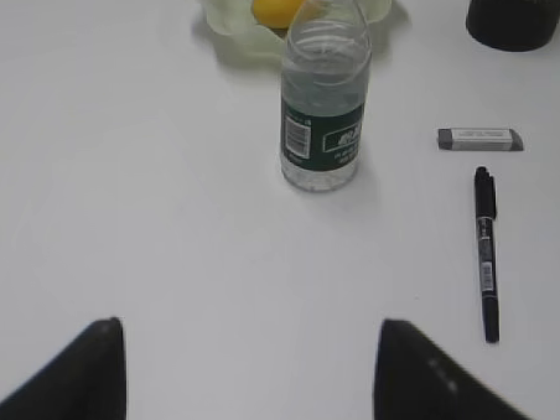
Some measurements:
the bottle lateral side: right
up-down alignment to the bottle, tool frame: up: 30 millimeters
